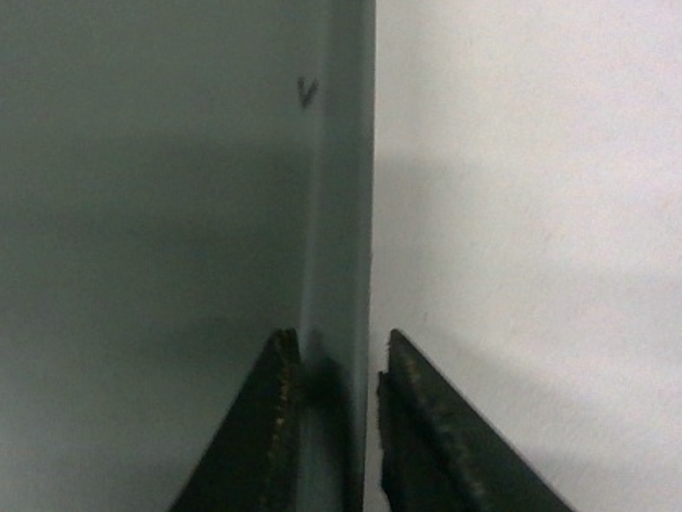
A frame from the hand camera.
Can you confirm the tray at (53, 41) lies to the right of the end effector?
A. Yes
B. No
B. No
